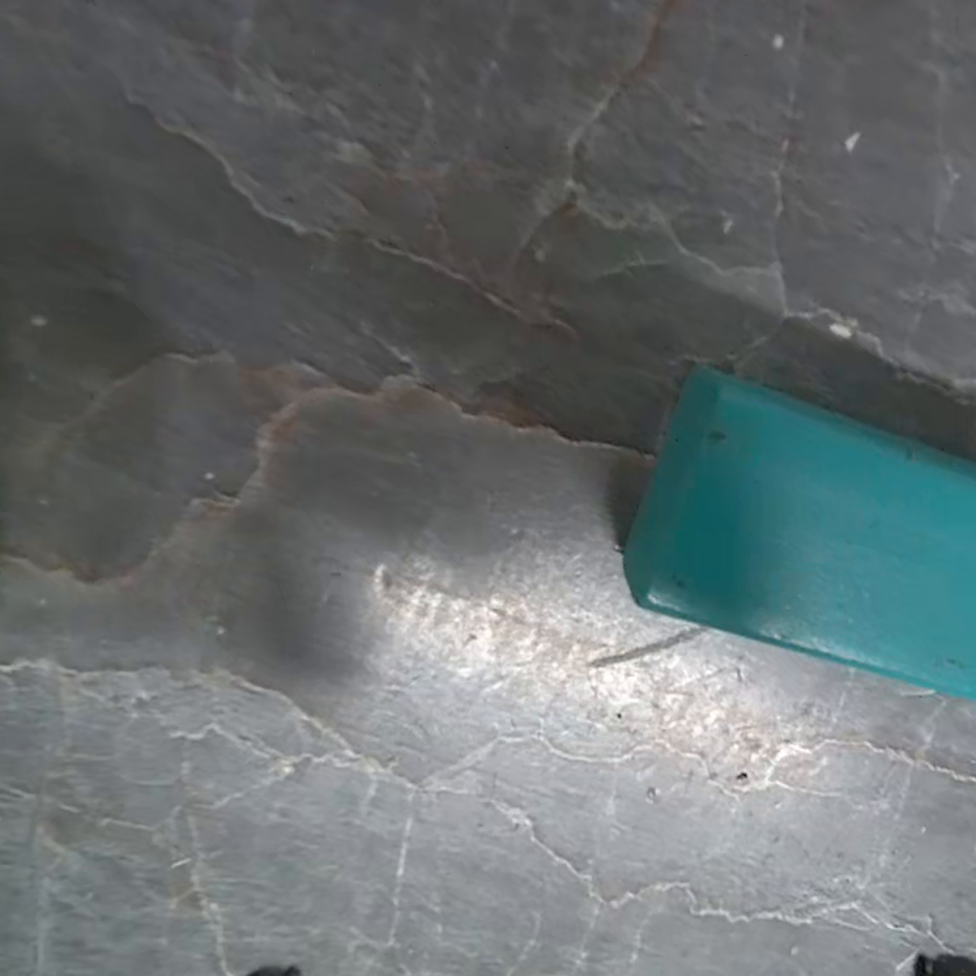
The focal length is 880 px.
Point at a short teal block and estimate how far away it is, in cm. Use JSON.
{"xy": [860, 538], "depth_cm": 11.6}
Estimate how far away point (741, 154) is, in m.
0.110
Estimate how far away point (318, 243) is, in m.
0.106
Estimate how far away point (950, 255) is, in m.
0.119
